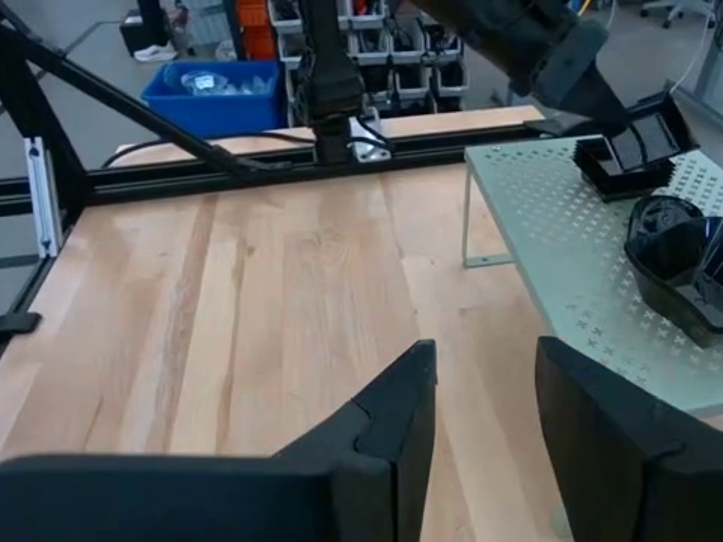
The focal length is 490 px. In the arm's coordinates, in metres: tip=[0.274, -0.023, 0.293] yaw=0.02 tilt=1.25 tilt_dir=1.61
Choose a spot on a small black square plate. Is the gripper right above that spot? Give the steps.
Small black square plate: pixel (637, 140)
Spot straight below the gripper: below the picture
Error right in the picture ≈ 0.149 m
Error up in the picture ≈ 0.297 m
Picture right, in the arm's axes = (cos(yaw), sin(yaw)) = (cos(0.02), sin(0.02)) = (1.000, 0.020)
Picture up, in the arm's axes = (-sin(yaw), cos(yaw)) = (-0.020, 1.000)
Move = error right * picture right + error up * picture up = 0.149 * (1.000, 0.020) + 0.297 * (-0.020, 1.000) = (0.143, 0.300) m
New position = tip + move = (0.274, -0.023) + (0.143, 0.300) = (0.417, 0.277) m
Distance to move = sqrt(0.143^2 + 0.300^2) = 0.332 m
Lined up (within 0.02 m)? 0.332 >= 0.02, so no
